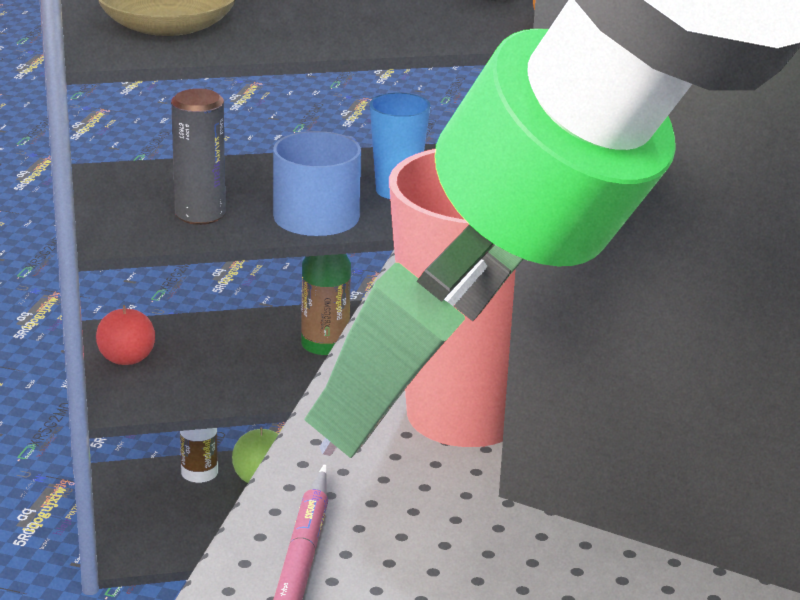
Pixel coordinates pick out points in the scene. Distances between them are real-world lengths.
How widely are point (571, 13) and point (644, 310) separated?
0.190 meters

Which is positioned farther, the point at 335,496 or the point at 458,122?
the point at 335,496

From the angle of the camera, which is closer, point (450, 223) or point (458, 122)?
point (458, 122)

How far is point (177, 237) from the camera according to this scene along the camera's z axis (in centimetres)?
180.2

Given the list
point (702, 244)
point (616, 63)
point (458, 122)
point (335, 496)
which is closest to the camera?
point (616, 63)

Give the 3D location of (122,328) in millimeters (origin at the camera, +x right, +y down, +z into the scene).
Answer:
(-305, 31, 1928)

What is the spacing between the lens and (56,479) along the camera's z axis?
2132 millimetres

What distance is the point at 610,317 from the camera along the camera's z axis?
2.174 ft

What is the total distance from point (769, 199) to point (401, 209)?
16.2cm

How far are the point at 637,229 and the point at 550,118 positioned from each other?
146 millimetres

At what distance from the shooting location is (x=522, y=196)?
507 mm

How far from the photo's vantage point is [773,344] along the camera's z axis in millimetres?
635

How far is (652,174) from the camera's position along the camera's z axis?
20.02 inches

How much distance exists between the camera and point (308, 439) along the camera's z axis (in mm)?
758

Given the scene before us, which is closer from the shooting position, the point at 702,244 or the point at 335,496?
the point at 702,244

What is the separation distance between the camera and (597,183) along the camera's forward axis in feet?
1.636

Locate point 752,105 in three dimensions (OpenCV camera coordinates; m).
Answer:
(0.120, -0.066, 0.599)

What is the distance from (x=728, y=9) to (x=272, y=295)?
214.8 cm

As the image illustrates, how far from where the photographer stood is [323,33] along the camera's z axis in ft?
5.789

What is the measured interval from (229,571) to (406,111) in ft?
4.142

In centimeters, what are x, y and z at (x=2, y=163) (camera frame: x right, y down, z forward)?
(-65.9, -22.6, 290.7)

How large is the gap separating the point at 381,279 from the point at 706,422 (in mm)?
210

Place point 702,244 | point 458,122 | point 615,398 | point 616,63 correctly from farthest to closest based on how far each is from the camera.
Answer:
point 615,398 → point 702,244 → point 458,122 → point 616,63
